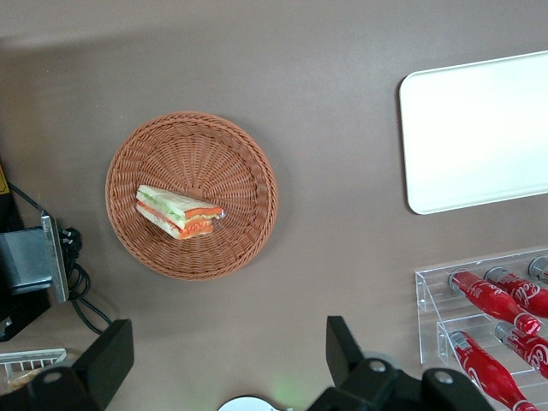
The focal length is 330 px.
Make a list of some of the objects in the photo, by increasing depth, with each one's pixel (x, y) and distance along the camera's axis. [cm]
- red soda bottle: [533, 349], 49.0 cm
- red soda bottle: [489, 374], 51.1 cm
- wrapped sandwich: [181, 217], 52.1 cm
- red soda bottle: [533, 298], 55.9 cm
- red soda bottle: [487, 297], 57.4 cm
- brown wicker basket: [204, 156], 60.3 cm
- white tray: [474, 134], 62.5 cm
- white plastic basket: [51, 354], 65.8 cm
- clear plastic organizer: [441, 311], 69.6 cm

